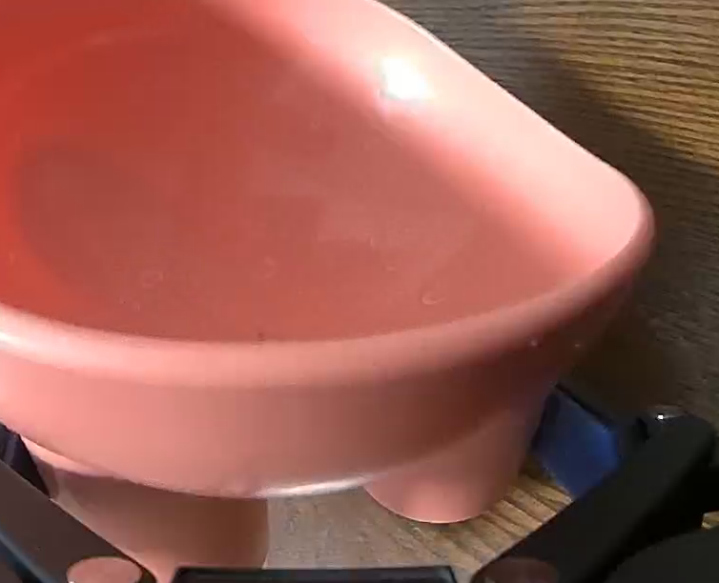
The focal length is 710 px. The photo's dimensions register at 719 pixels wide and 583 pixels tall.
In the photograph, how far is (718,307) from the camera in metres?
0.156

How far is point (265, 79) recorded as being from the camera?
169 mm

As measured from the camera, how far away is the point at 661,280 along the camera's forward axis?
0.165 m

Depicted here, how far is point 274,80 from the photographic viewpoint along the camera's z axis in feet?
0.556

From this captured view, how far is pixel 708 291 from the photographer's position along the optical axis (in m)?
0.158

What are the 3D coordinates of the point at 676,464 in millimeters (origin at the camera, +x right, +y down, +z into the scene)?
(41, 23, 85)

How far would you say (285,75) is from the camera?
0.170 meters

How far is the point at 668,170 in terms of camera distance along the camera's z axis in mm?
174

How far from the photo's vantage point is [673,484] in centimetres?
8.2

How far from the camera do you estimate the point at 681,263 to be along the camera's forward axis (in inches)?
6.46
